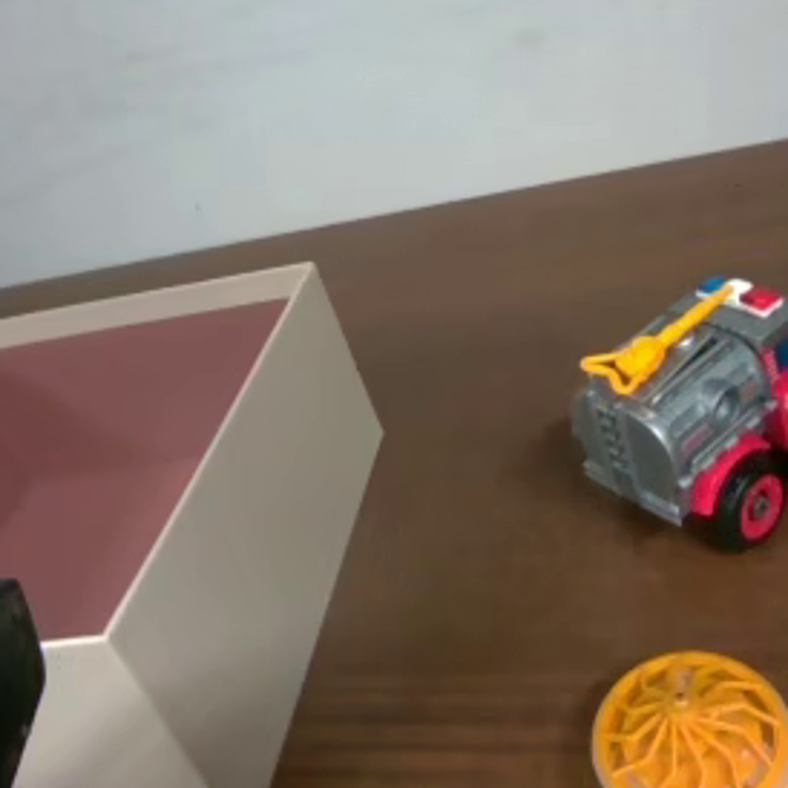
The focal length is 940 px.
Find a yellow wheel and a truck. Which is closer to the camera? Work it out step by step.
Yellow wheel: at (697, 731), depth ≈ 23.8 cm
Truck: at (714, 409), depth ≈ 29.6 cm
Compare the depths: 23.8 < 29.6
Closer: yellow wheel
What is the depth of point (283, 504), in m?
0.329
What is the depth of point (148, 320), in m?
0.421
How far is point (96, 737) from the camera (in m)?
0.249
